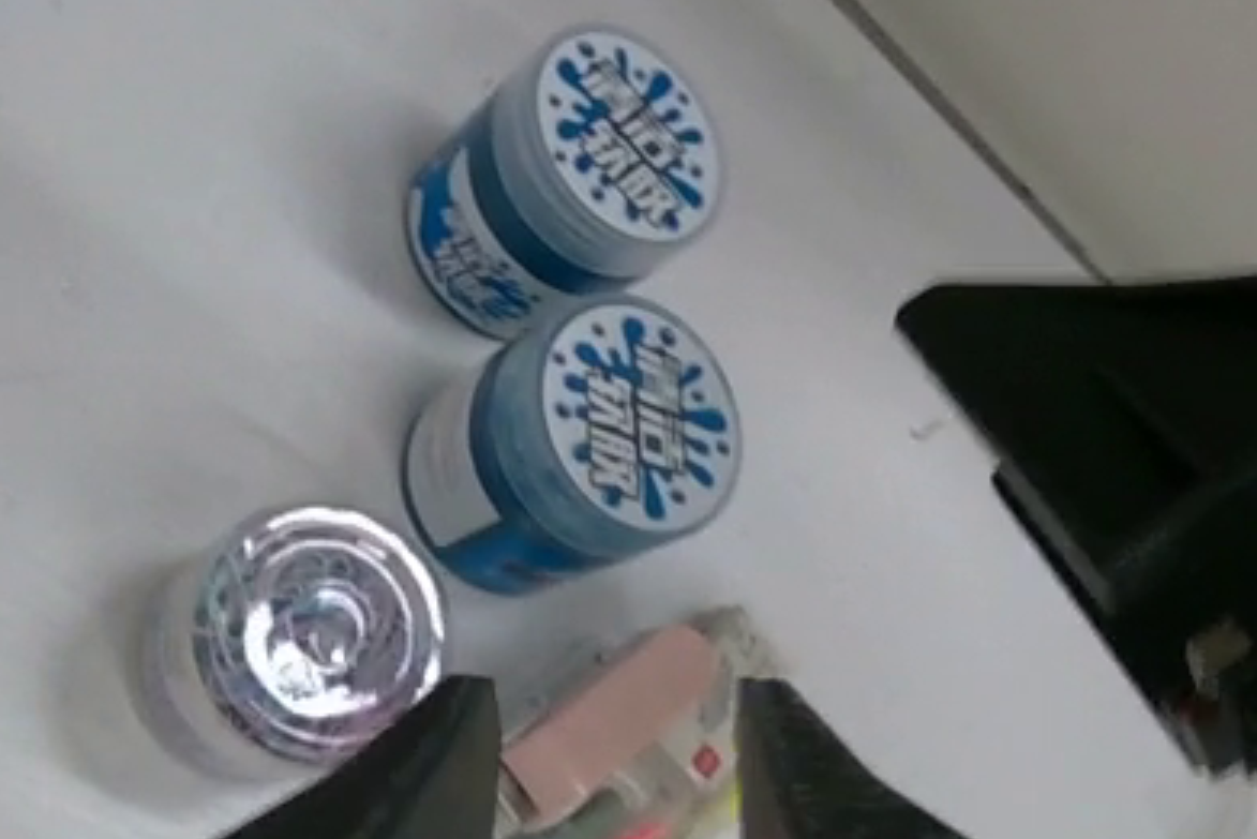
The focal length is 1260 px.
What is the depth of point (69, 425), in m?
0.295
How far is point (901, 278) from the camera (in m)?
0.492
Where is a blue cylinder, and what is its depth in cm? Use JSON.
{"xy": [577, 178], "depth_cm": 31.3}
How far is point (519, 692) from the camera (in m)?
0.352
